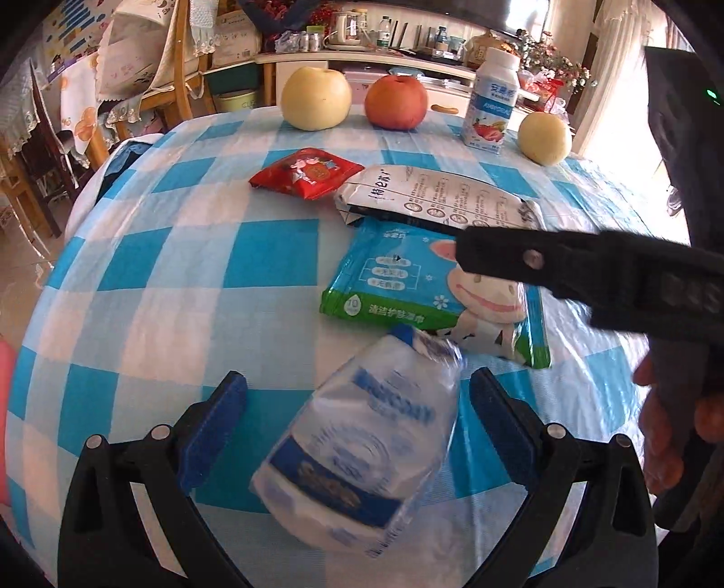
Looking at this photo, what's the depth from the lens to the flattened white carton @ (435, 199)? 16.5 cm
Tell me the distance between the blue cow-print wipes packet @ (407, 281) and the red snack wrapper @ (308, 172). 10.6 cm
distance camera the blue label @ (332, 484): 7.0 cm
